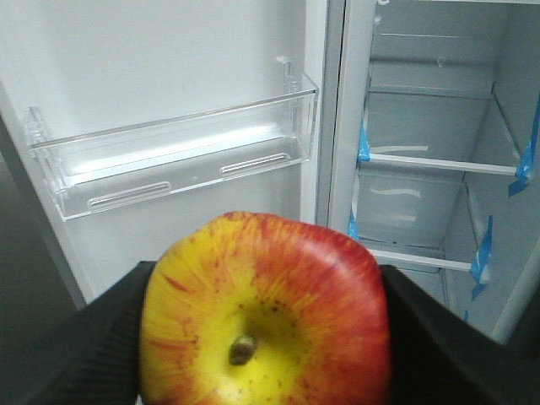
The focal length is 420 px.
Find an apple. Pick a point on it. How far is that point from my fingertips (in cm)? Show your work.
Where the fingertips would meet: at (269, 292), depth ≈ 12.0 cm
Apple: at (265, 308), depth ≈ 9.9 cm
Ahead = object depth − fingertip depth = 9.9 − 12.0 = -2.1 cm
Right of the fingertips ≈ -0.1 cm
Down from the fingertips ≈ -0.2 cm
Distance = √(ahead² + right² + down²) = √((-2.1)² + (-0.1)² + (-0.2)²) = 2.1 cm
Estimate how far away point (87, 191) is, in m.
0.45
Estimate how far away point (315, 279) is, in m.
0.10
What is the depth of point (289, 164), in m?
0.49
